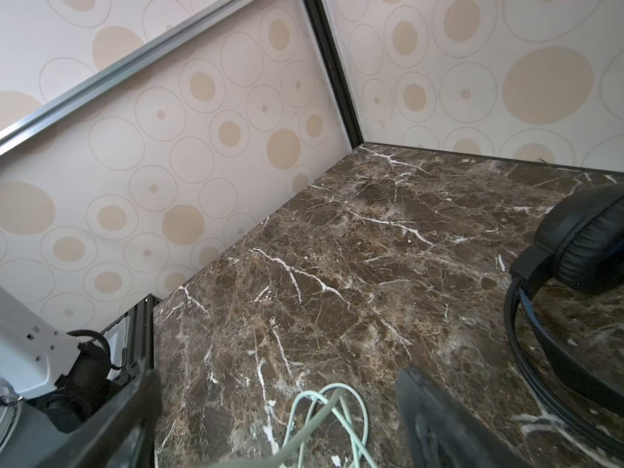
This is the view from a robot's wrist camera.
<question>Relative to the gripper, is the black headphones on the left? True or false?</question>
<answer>False</answer>
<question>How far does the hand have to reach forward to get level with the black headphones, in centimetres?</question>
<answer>~13.0 centimetres</answer>
